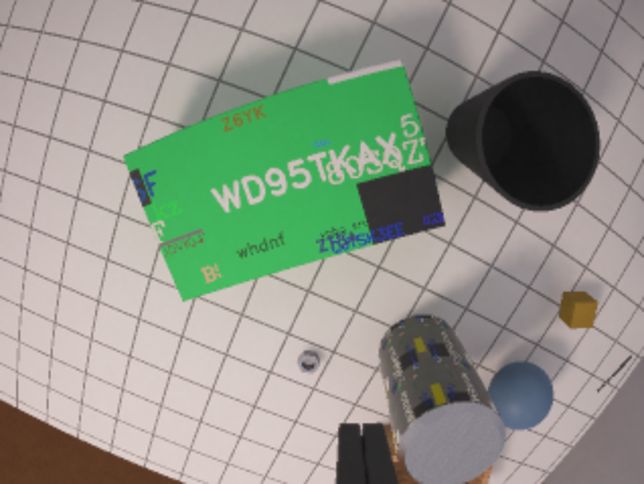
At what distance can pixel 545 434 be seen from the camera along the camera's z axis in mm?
361

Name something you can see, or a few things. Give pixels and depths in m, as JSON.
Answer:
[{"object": "cup", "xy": [529, 140], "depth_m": 0.264}, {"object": "nut", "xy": [308, 367], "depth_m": 0.337}, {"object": "box", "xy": [288, 181], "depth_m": 0.228}, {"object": "block", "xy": [578, 308], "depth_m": 0.301}, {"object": "ball", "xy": [521, 393], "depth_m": 0.292}, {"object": "can", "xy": [438, 404], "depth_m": 0.217}]

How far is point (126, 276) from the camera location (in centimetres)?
32.2

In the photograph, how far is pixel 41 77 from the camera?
279mm

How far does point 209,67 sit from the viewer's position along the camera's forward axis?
282 mm

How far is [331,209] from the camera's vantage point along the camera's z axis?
232 mm

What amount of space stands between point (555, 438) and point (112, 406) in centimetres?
43.7

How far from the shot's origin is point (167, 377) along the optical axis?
0.346m

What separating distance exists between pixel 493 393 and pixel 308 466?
0.186 m

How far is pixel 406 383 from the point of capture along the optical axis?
9.93 inches

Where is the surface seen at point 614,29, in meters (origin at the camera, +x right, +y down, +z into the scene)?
(0.222, -0.178, 0.265)

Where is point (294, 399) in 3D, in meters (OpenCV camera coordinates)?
(-0.023, 0.132, 0.350)

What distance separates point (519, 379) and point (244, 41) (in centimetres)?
31.4

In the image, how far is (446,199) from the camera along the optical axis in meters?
0.305
